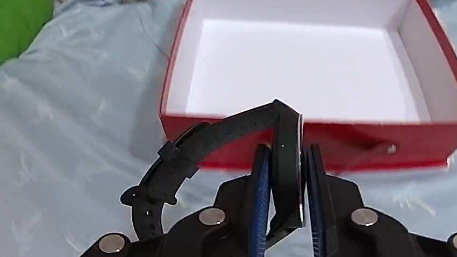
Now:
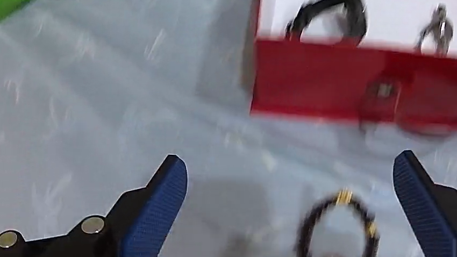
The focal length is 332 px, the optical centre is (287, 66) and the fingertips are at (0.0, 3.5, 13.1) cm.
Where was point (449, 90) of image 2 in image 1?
[325, 144]
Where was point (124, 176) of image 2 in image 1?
[78, 214]
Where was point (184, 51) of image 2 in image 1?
[122, 115]
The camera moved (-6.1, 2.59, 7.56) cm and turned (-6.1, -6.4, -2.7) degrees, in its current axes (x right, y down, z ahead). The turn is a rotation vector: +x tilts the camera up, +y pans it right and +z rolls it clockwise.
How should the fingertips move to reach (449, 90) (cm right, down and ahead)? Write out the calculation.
In image 1: (325, 144)
Lens distortion: too large to triangulate
Depth by eye ≈ 23.2 cm
Right of the camera ≈ 12.4 cm
Down from the camera ≈ 1.8 cm
From the fingertips = (right, down, depth) - fingertips = (12.4, 1.8, 23.2) - (0.0, 3.5, 13.1) = (12.4, -1.7, 10.1) cm
Would the fingertips close on that exact spot? no
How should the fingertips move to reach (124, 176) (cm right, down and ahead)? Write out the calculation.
In image 1: (78, 214)
Lens distortion: too large to triangulate
Depth by eye ≈ 21.5 cm
Right of the camera ≈ -12.1 cm
Down from the camera ≈ 8.2 cm
From the fingertips = (right, down, depth) - fingertips = (-12.1, 8.2, 21.5) - (0.0, 3.5, 13.1) = (-12.1, 4.7, 8.4) cm
Would the fingertips close on that exact spot? no
